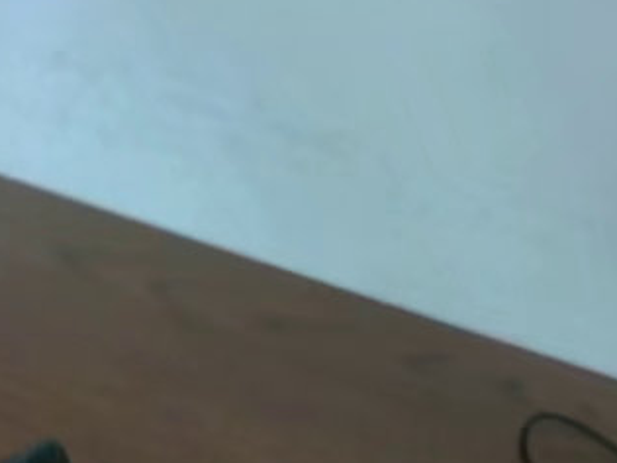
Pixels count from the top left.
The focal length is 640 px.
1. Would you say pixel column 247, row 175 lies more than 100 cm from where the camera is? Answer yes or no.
No
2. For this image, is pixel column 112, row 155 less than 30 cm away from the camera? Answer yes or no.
No
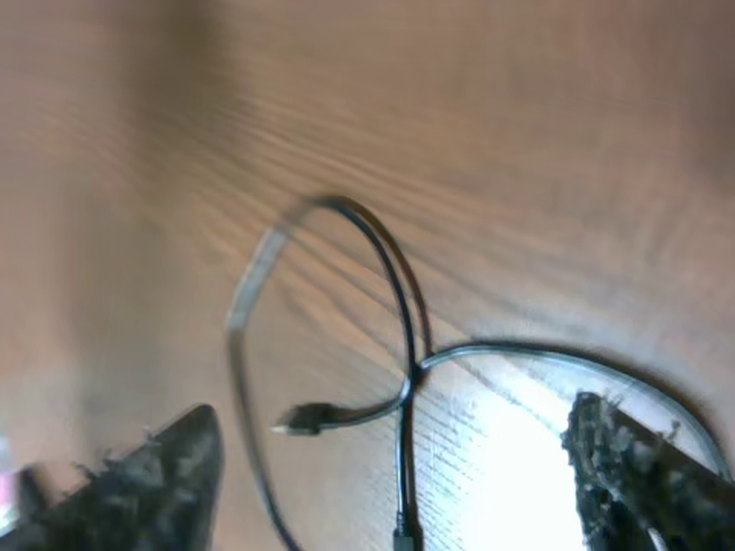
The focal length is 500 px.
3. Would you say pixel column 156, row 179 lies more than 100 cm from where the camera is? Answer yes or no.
No
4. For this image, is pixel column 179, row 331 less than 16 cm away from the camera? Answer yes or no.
No
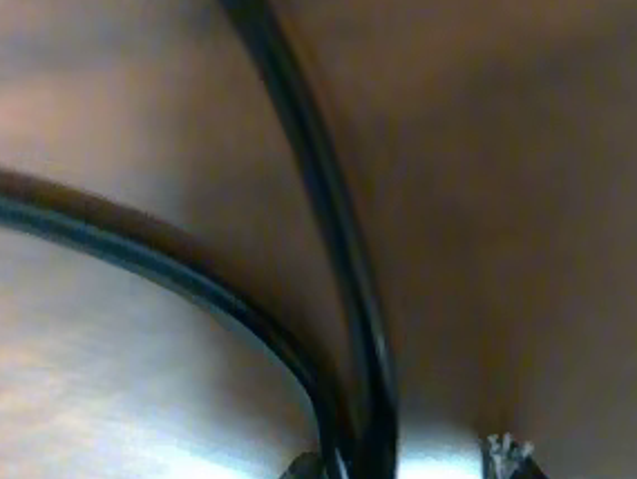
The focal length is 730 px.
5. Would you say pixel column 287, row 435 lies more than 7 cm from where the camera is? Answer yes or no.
Yes
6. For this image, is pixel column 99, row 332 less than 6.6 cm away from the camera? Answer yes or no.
No
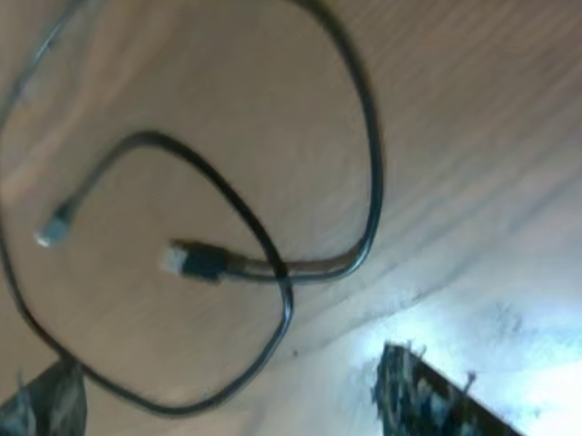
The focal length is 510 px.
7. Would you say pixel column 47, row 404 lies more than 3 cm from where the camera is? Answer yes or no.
Yes
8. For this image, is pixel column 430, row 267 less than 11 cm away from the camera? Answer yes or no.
No
